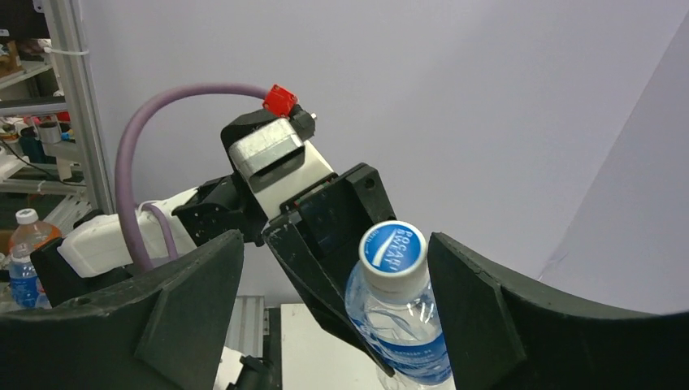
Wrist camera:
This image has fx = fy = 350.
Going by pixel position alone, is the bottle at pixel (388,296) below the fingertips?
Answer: Yes.
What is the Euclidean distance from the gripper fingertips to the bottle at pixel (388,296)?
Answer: ~36 mm.
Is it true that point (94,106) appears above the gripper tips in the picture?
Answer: Yes.
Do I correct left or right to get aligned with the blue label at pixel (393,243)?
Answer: Right.
